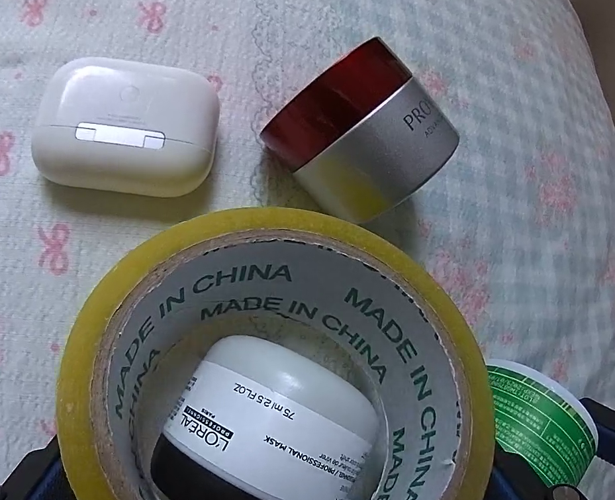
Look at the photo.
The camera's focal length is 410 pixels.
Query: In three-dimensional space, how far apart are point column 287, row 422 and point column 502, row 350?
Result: The actual distance between point column 287, row 422 and point column 502, row 350 is close to 0.129 meters.
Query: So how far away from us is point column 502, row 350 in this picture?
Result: The z-distance from the camera to point column 502, row 350 is 0.173 meters.
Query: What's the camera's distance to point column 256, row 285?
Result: In this image, the depth of point column 256, row 285 is roughly 0.108 meters.
